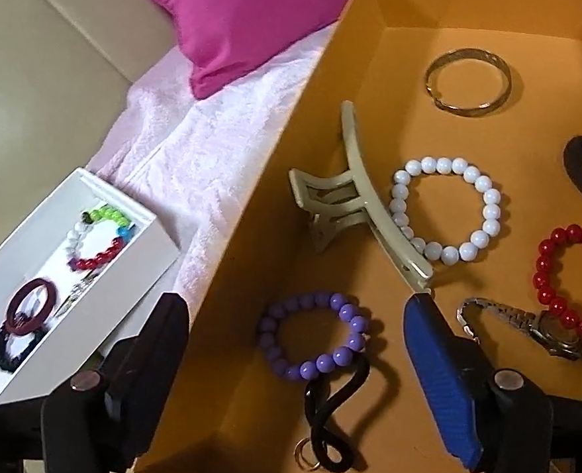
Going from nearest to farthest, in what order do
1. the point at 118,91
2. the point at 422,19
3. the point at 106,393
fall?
1. the point at 106,393
2. the point at 422,19
3. the point at 118,91

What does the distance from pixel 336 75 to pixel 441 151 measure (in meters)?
0.082

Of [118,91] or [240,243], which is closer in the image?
[240,243]

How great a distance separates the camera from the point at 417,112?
0.252 meters

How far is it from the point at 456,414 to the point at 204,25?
0.340 meters

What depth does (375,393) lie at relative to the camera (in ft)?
0.608

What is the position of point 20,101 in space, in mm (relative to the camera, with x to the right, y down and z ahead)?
(-265, -125, 317)

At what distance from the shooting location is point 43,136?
1.095 feet

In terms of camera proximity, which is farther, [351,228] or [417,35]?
[417,35]

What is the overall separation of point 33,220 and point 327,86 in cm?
26.6

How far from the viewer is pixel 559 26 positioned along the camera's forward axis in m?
0.228

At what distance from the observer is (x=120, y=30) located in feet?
1.145

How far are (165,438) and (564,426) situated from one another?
16.6 cm

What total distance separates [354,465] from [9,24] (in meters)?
0.465

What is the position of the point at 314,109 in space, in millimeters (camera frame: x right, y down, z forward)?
(14, -73, 229)

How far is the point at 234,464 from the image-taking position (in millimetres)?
192

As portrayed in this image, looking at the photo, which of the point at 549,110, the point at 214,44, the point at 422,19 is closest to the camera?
the point at 549,110

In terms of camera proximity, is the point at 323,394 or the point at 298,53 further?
the point at 298,53

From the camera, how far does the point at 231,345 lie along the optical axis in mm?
201

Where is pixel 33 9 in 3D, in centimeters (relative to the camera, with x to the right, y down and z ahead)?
(-26.4, -22.2, 30.4)

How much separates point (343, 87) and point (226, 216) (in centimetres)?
11.5

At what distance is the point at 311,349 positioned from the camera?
0.208 metres

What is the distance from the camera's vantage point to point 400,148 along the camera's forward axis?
9.61 inches
